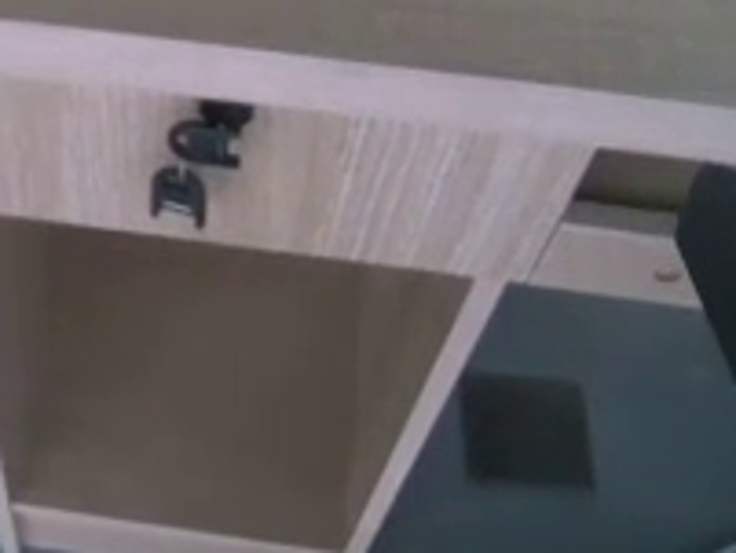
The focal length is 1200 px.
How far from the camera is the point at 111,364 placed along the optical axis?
3.259 feet

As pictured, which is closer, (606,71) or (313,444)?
(606,71)

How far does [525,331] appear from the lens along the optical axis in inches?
49.02

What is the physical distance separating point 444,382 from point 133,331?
0.394 metres

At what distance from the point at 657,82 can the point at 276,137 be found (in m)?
0.141

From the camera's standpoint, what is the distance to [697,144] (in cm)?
46.8

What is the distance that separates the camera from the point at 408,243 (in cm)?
55.5

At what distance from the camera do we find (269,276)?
3.508ft

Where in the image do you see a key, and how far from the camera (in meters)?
(199, 166), 0.489 meters

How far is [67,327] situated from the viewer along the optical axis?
1000mm

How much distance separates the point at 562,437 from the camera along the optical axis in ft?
3.892

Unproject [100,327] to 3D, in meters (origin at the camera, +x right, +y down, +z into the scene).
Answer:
(-0.223, 0.046, 1.008)

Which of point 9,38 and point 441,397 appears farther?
point 441,397

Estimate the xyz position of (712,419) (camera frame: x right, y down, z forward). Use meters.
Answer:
(0.316, 0.136, 1.236)

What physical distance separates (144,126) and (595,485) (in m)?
0.787

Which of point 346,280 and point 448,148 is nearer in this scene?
point 448,148

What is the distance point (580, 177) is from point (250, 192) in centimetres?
14.0

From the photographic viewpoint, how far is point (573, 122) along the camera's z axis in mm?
458
